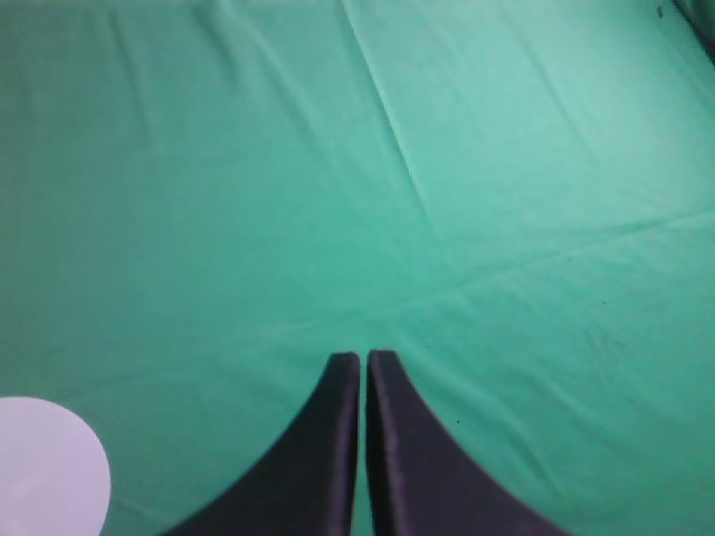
Tell me the distance from the viewpoint to point (x=307, y=287).
~44 cm
Which has the larger depth value, point (x=110, y=300) or point (x=351, y=219)?
Point (x=351, y=219)
What's the distance from my viewpoint to point (x=13, y=386)?
~35 cm
How far from point (x=24, y=501) is point (x=307, y=287)?
~23 cm
Say the depth of point (x=24, y=501).
~33 cm
I need the actual distance from point (x=460, y=431) to point (x=13, y=386), not the on-screen one.
~32 cm
